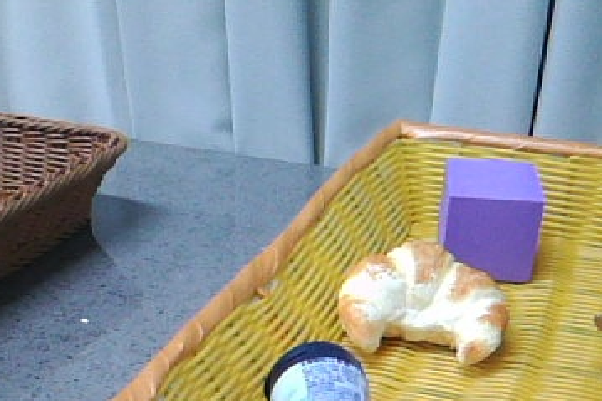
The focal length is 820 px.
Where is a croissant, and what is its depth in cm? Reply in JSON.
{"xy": [411, 292], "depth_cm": 47.1}
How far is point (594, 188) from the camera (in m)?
0.580
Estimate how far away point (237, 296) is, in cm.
43.1
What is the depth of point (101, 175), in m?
0.611
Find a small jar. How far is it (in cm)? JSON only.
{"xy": [314, 385], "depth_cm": 36.7}
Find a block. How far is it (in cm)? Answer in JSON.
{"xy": [493, 198], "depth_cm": 51.3}
